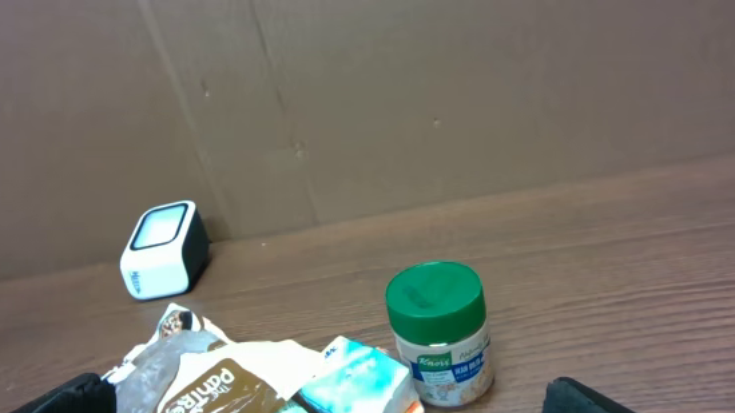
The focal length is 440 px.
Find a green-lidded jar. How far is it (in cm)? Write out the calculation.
Location: (434, 293)
Opposite edges: (428, 262), (454, 405)
Apparent size = sqrt((454 - 428)^2 + (405 - 262)^2) = 145 px
Real size ≈ 9.9 cm
Distance from the camera = focal length * real size / apparent size = 440 * 9.9 / 145 = 30.0 cm
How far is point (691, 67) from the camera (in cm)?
48.2
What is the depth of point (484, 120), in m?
0.546
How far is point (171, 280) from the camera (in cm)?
55.3
